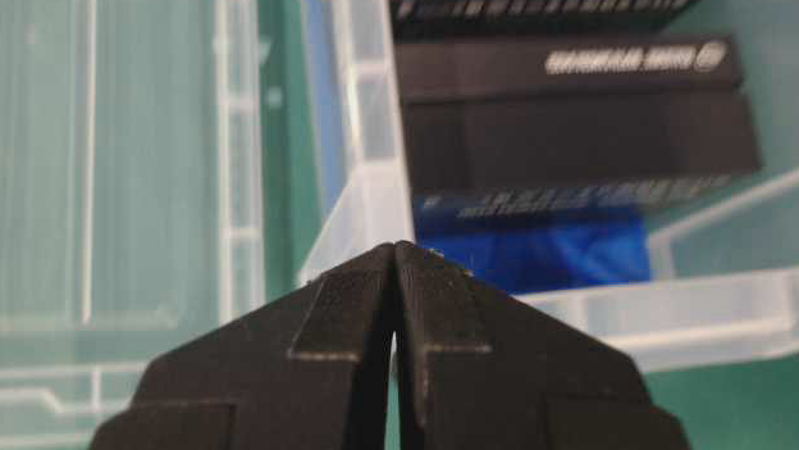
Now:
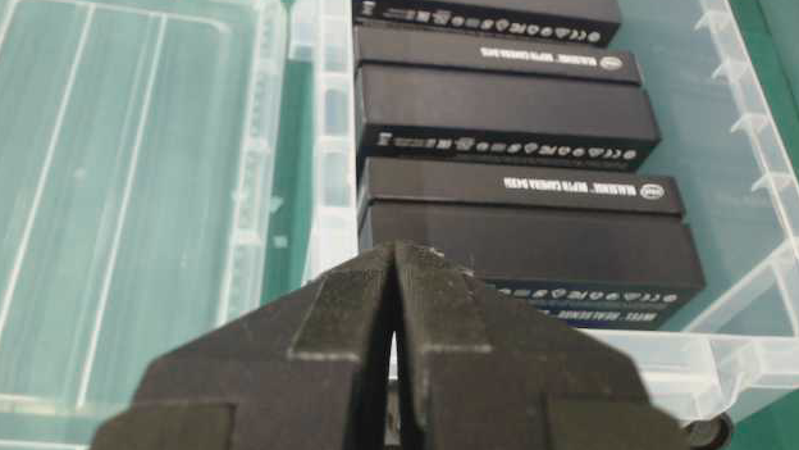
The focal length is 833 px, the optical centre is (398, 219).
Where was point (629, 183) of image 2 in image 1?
[685, 49]
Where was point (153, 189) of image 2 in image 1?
[120, 50]
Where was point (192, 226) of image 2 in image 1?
[173, 93]
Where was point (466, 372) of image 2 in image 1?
on the gripper
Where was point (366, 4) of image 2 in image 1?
out of view
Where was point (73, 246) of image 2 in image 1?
[41, 133]
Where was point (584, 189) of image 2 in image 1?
[635, 64]
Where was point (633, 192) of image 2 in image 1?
[688, 63]
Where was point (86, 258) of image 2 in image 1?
[59, 145]
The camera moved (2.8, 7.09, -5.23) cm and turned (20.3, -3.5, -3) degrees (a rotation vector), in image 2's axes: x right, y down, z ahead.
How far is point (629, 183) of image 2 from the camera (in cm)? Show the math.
Same point in image 1: (685, 49)
Lens distortion: small
Without the rotation = (685, 49) rotated by (-20.3, 3.5, 3) degrees = (743, 364)
Disparity in y = 364 - 183 = 181 px
Pixels from centre = 364 - 219 = 145 px
Depth = (focal length * move down - pixels from centre * move ahead) / disparity = (833 * 7.09 - 145 * (-5.23)) / 181 = (5905.97 - (-758.35)) / 181 = 6664.32 / 181 = 36.8 cm
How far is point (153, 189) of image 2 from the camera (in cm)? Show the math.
Same point in image 1: (120, 50)
Lens distortion: small
Without the rotation = (120, 50) rotated by (-20.3, 3.5, 3) degrees = (180, 336)
Disparity in y = 336 - 189 = 147 px
Pixels from centre = 336 - 219 = 117 px
Depth = (focal length * move down - pixels from centre * move ahead) / disparity = (833 * 7.09 - 117 * (-5.23)) / 147 = (5905.97 - (-611.91)) / 147 = 6517.88 / 147 = 44.3 cm
